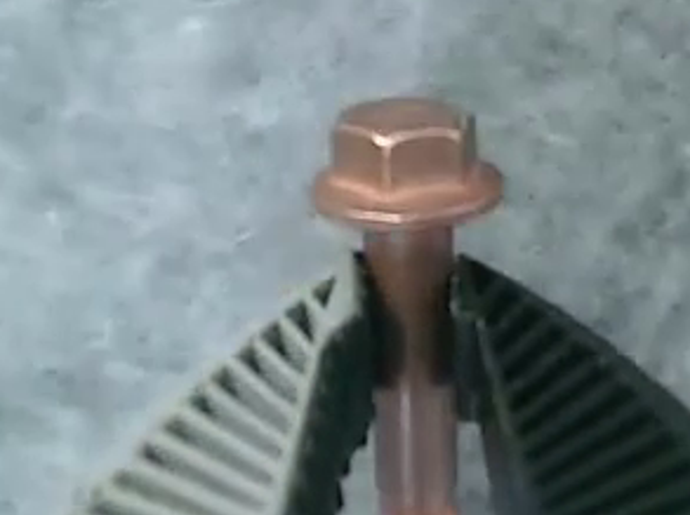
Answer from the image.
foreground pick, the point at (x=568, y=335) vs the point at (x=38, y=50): point at (x=568, y=335)
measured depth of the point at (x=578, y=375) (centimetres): 10.4
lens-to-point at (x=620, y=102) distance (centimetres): 13.3
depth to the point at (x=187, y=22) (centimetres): 13.3
